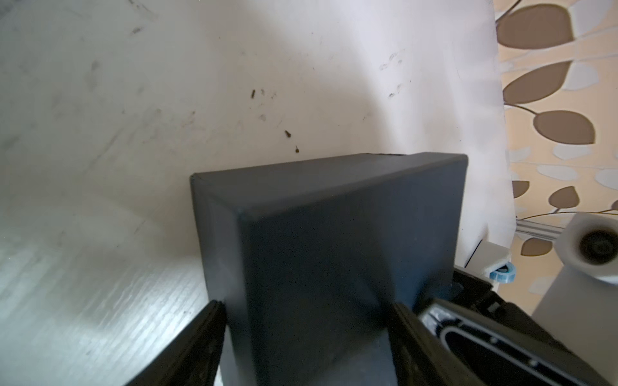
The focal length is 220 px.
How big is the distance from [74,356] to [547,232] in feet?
3.493

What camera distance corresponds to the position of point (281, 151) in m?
0.140

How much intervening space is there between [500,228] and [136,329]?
760mm

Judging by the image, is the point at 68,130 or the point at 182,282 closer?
the point at 68,130

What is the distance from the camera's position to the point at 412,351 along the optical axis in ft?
0.243

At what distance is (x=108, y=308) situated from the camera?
0.097 m

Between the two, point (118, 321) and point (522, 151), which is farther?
point (522, 151)

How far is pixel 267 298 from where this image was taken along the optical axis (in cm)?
6.6

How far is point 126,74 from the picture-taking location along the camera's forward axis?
90mm

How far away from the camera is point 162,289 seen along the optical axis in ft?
0.356

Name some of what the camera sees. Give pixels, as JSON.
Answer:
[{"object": "gift box", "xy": [334, 234]}]

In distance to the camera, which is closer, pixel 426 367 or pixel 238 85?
pixel 426 367

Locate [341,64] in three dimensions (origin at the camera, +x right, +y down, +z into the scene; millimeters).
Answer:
(24, -89, 160)

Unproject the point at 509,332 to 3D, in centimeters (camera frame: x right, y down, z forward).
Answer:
(11.6, 7.6, 12.4)

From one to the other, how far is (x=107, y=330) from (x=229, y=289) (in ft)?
0.231

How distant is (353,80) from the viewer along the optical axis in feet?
0.559

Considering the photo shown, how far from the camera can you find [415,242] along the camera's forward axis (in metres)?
0.112

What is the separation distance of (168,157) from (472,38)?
397 mm
